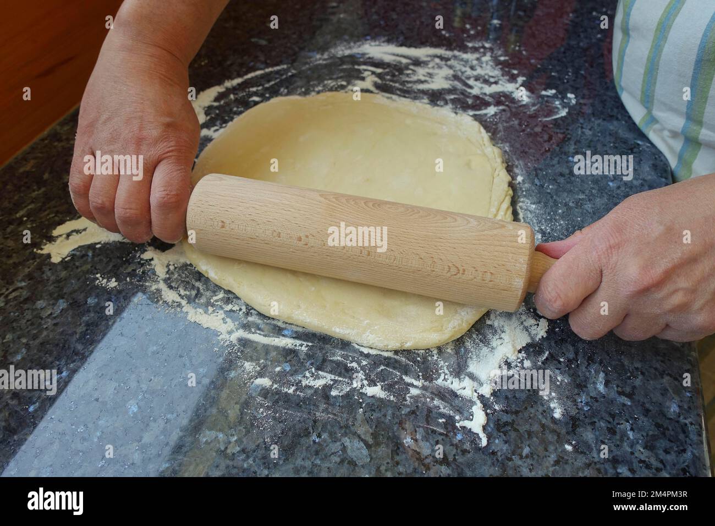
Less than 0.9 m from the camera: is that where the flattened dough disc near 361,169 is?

yes

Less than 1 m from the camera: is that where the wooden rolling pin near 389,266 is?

yes

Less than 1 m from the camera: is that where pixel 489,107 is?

yes

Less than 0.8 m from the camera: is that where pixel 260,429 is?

yes

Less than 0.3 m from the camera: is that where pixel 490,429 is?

no

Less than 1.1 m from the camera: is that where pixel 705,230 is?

yes

